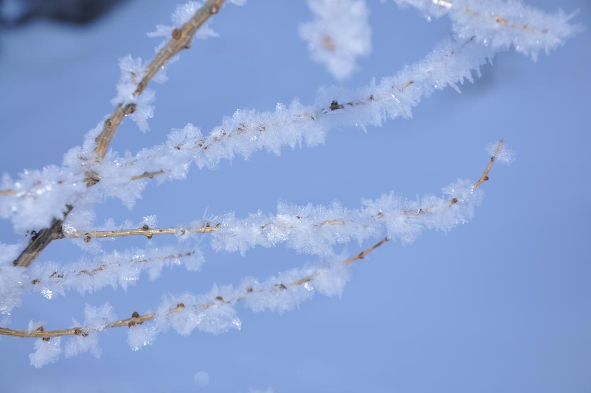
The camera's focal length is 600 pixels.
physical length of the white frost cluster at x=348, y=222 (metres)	0.10
